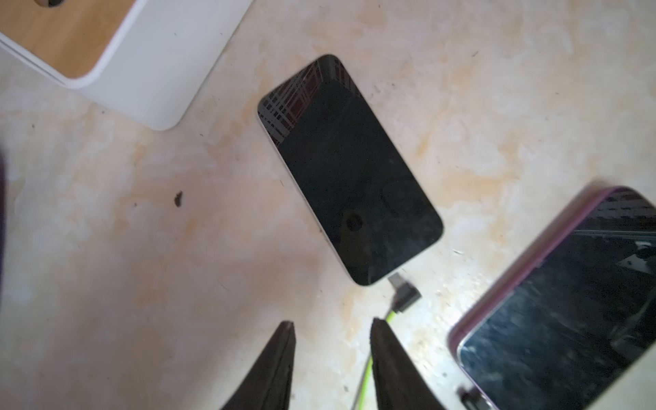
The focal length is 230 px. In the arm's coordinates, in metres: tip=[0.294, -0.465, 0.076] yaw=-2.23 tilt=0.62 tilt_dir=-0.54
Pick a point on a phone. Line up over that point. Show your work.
Phone: pixel (377, 215)
Spot straight below the gripper: (340, 295)
Gap right in the picture ≈ 0.026 m
Gap up in the picture ≈ 0.050 m
Picture right, in the arm's axes = (cos(yaw), sin(yaw)) = (cos(-2.23), sin(-2.23)) = (-0.612, -0.790)
Picture up, in the arm's axes = (-sin(yaw), cos(yaw)) = (0.790, -0.612)
Move = gap right · picture right + gap up · picture up = 0.026 · (-0.612, -0.790) + 0.050 · (0.790, -0.612) = (0.024, -0.051) m
Goal = tip + move = (0.294, -0.465) + (0.024, -0.051) = (0.318, -0.516) m
Length of the move = √(0.024² + (-0.051)²) = 0.056 m
Lined up before the move (within 0.02 m)? 0.056 ≥ 0.02, so no
